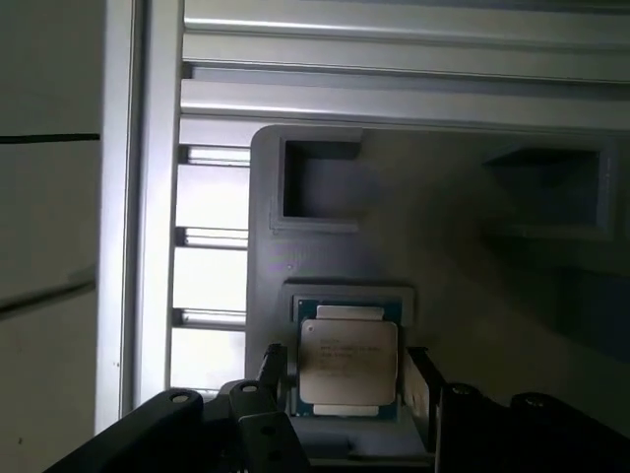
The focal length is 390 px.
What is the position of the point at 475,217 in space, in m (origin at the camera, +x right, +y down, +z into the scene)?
(0.074, -0.011, 0.180)

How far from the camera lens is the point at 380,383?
16.9 centimetres

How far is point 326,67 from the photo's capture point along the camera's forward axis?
18.5 cm

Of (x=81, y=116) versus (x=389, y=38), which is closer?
(x=389, y=38)

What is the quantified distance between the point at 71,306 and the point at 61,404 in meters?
0.27

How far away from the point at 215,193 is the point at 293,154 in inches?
1.80

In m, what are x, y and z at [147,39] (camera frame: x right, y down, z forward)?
(-0.082, -0.097, 0.186)

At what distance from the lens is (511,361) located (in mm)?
183

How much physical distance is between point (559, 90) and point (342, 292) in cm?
14.3

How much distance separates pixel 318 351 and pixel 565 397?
0.12 meters

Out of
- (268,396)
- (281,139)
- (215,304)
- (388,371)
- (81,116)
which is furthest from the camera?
(81,116)

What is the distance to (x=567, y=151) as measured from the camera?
0.15m

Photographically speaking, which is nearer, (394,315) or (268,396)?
(268,396)

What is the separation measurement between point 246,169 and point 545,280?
151mm

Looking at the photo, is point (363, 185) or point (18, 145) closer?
point (363, 185)

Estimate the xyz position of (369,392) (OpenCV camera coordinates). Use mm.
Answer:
(23, 66, 169)

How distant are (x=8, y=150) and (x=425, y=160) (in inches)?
47.57

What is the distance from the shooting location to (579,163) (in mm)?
153

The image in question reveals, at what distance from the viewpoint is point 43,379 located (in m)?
1.04

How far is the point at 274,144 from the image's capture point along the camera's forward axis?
0.471 ft

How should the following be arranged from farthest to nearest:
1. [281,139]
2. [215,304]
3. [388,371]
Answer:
[215,304] > [388,371] > [281,139]

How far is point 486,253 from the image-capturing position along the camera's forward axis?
0.593 ft

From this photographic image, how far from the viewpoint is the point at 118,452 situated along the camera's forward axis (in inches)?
3.04
